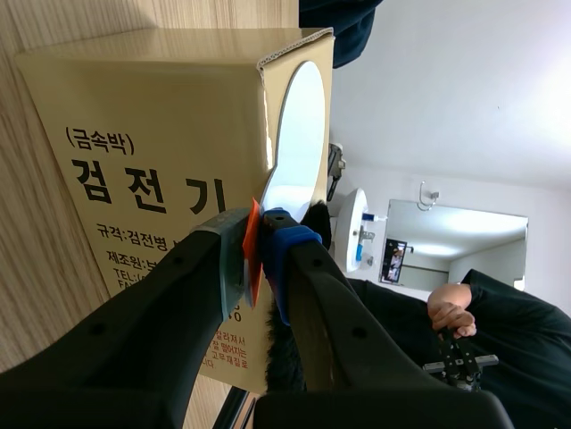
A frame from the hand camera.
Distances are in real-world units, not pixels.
Kindly provide the distance between the spot at pixel (45, 215) and the spot at pixel (480, 216).
Answer:
2.604 metres
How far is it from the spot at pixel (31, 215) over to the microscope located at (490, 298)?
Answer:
I don't see any microscope in this image.
Out of the spot at pixel (392, 178) and the box located at (151, 124), which one is the farther away?
Answer:
the spot at pixel (392, 178)
